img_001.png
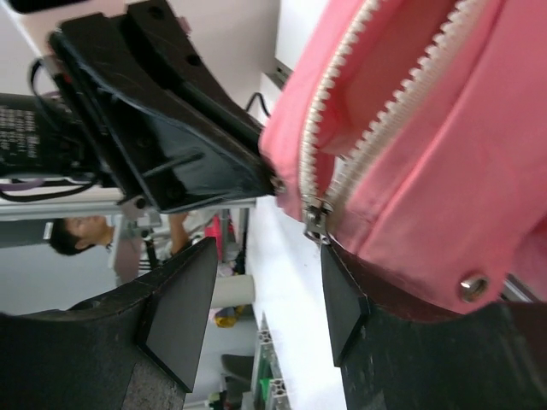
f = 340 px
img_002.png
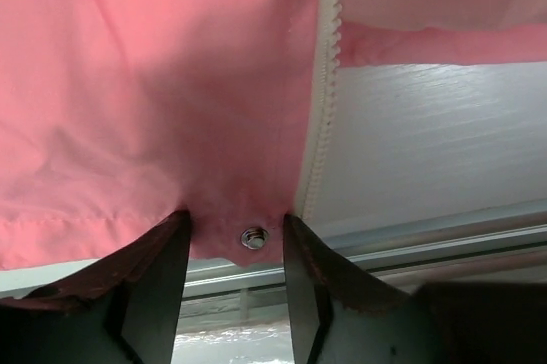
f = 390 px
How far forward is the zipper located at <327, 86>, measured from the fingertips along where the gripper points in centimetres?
0.9
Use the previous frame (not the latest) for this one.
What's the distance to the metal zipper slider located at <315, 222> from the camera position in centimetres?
12.5
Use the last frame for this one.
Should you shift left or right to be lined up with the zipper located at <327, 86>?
right
